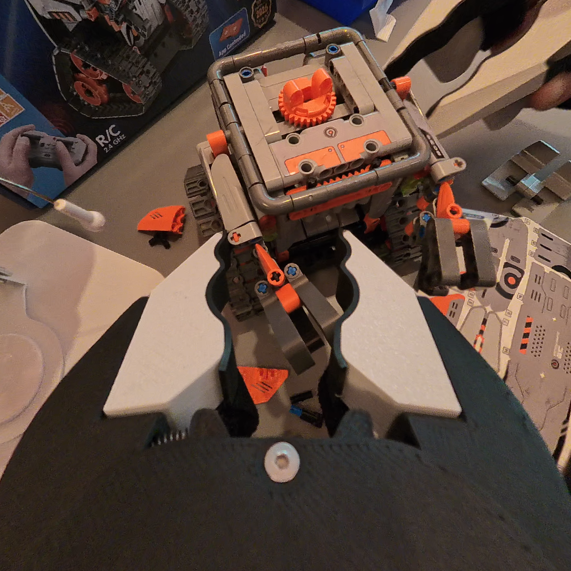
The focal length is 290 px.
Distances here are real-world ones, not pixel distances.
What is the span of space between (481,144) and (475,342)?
18.7 centimetres

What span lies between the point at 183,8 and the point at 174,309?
0.918 feet

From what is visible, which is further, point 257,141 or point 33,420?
point 257,141

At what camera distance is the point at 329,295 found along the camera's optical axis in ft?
0.750

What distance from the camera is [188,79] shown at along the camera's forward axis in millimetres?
268

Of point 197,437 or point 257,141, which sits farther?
point 257,141

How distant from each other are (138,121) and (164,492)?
1.007 feet

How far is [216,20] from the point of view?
249 mm

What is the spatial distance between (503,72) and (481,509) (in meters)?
0.181

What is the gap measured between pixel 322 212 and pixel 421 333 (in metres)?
0.082

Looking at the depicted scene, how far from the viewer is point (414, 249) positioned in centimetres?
19.1

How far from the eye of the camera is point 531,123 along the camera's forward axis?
0.860 ft

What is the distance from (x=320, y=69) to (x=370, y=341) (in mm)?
129

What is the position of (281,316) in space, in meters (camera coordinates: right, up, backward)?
(-0.002, -0.012, -0.121)

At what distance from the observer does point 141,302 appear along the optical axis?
0.293 feet

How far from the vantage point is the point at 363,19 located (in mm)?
301

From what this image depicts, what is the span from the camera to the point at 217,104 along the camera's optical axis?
13.7 cm

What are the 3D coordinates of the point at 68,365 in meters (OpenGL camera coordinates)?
(-0.160, -0.058, -0.217)

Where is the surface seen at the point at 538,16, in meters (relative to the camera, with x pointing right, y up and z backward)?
(0.121, 0.129, -0.128)

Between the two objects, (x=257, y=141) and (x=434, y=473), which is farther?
(x=257, y=141)

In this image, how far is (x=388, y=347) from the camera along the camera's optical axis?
7.6 cm
